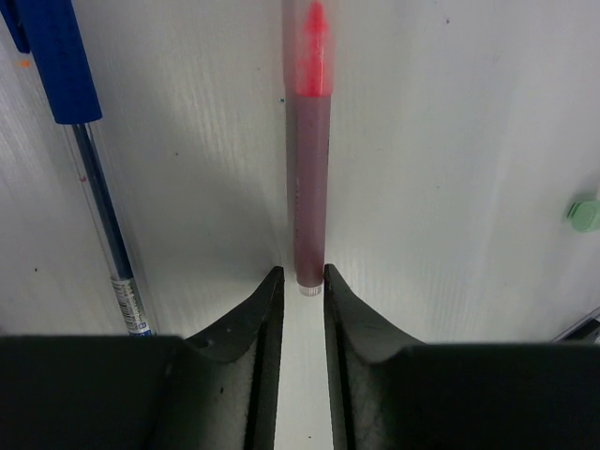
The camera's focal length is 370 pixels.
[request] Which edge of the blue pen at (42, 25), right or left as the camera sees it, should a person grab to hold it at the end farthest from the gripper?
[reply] left
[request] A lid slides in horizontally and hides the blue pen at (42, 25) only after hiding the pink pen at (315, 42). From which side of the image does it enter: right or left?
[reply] right
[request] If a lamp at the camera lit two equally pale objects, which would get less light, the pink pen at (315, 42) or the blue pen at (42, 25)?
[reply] the pink pen
